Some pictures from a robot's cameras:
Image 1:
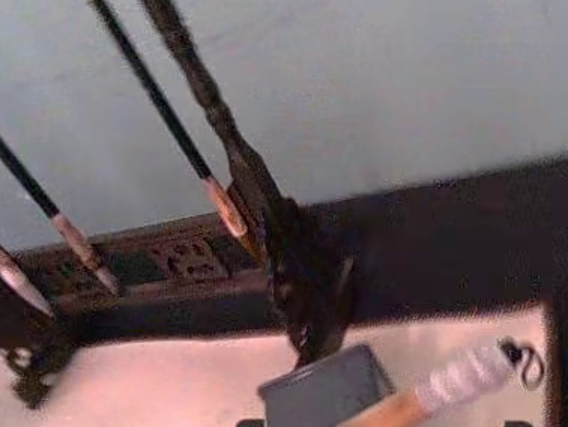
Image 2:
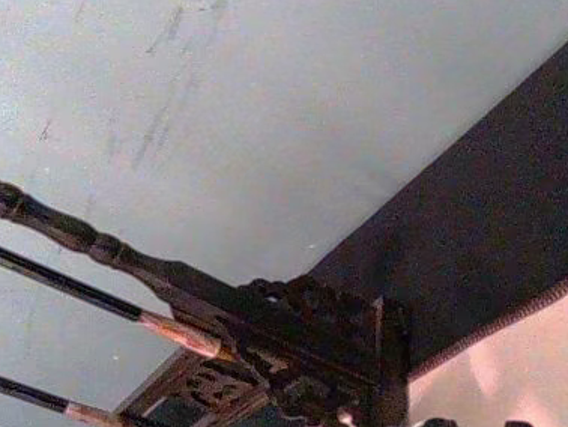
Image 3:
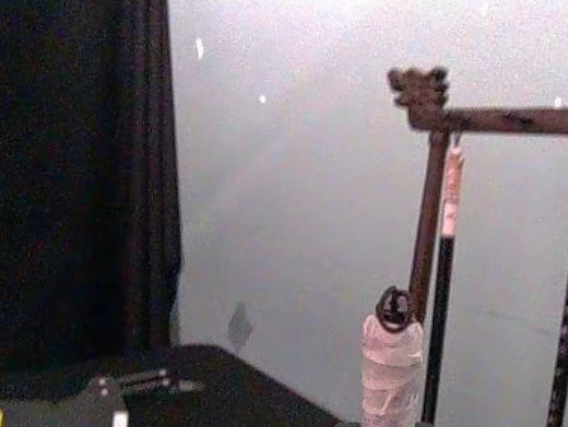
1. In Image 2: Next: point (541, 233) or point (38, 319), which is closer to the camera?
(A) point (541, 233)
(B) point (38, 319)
(A)
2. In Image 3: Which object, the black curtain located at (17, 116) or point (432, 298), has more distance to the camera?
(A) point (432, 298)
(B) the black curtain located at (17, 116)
(B)
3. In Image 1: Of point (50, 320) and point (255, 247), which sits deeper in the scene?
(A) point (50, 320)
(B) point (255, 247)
(A)
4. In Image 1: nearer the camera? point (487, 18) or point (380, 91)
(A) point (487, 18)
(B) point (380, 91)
(A)
